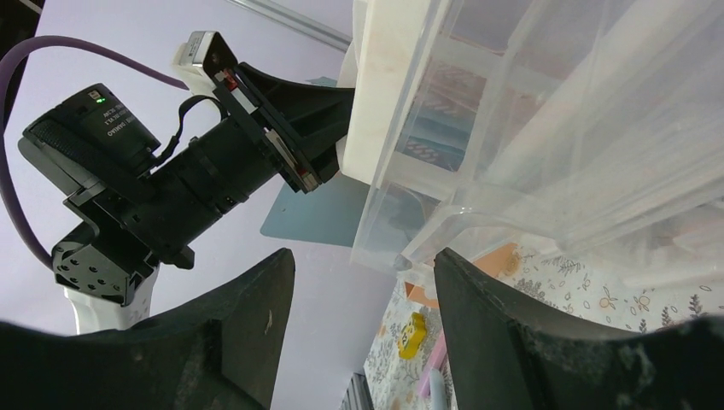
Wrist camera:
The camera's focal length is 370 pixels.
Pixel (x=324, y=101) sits 27.1 cm from the camera.
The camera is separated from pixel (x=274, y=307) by 11.5 cm.
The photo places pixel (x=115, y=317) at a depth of 32.0 cm.
